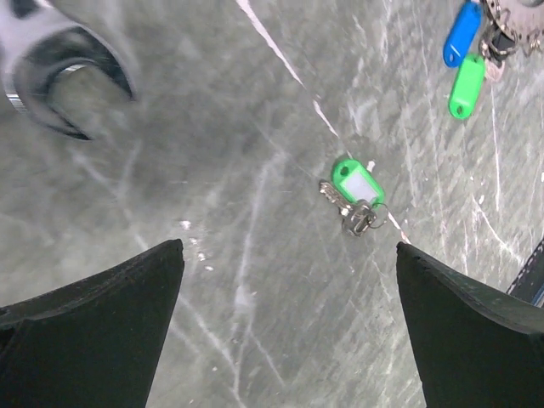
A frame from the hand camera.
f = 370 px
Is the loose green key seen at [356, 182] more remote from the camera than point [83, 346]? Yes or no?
Yes.
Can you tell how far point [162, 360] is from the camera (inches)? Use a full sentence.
The z-distance from the camera to point [162, 360] is 8.3 inches.
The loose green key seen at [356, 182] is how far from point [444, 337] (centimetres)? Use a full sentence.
The direct distance between point [444, 337] and the loose green key seen at [356, 182] works out to 15.1 centimetres.
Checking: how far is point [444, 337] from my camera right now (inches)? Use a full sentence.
Point [444, 337] is at a depth of 3.7 inches.
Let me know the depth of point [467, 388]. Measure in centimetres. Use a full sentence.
Measured from the camera, point [467, 388] is 8.1 centimetres away.
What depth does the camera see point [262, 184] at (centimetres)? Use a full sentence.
From the viewpoint of this photo, point [262, 184] is 21.2 centimetres away.
